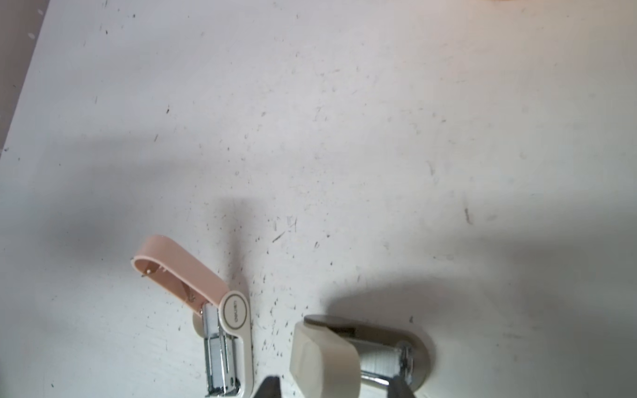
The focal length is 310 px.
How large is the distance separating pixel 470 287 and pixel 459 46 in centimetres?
12.8

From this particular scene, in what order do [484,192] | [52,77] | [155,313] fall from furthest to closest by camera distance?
[52,77] > [155,313] > [484,192]

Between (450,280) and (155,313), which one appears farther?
(155,313)

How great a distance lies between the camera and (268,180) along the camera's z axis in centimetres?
23.4

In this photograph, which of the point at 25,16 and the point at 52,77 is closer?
the point at 52,77

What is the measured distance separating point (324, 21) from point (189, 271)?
0.627ft

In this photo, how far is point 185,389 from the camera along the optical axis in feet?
0.75

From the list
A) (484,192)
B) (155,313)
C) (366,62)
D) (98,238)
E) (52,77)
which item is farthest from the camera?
(52,77)

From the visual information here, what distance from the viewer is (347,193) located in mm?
197

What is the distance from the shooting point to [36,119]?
50.4 cm

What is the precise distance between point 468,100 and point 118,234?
325 millimetres

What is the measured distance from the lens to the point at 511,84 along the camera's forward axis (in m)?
0.16

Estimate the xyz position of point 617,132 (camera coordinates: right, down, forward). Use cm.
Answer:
(13.3, -2.7, 13.5)

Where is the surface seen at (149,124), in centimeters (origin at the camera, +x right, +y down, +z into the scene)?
(-17.3, -7.2, 33.6)

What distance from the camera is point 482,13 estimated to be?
17.9cm

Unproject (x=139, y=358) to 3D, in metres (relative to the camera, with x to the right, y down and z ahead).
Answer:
(-0.146, 0.124, 0.262)

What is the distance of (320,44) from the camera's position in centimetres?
23.8

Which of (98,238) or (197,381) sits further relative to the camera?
(98,238)

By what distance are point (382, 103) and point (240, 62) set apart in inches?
5.76

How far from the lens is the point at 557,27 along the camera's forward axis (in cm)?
15.7

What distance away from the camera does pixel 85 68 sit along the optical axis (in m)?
0.45

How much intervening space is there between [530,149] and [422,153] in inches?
2.08

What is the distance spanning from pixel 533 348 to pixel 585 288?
0.03 metres
